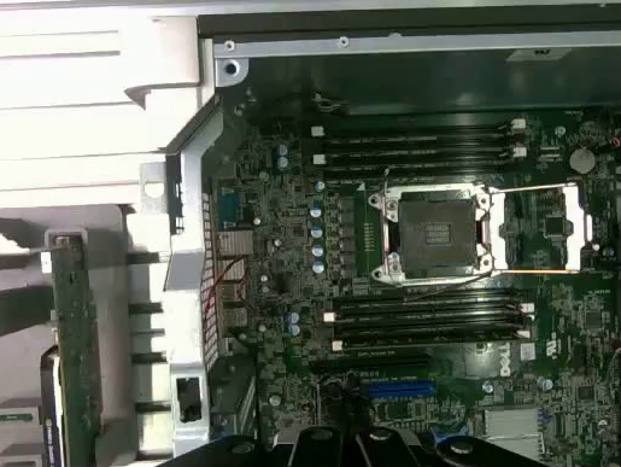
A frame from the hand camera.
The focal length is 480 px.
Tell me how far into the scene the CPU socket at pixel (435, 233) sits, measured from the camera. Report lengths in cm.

About 35.8 cm.

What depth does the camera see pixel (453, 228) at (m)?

About 0.358 m.

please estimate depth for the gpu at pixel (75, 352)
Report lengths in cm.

About 30.6 cm.

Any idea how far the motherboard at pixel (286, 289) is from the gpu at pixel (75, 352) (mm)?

About 148 mm.

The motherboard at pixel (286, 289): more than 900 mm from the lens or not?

No.

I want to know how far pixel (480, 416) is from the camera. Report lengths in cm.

About 35.9 cm.

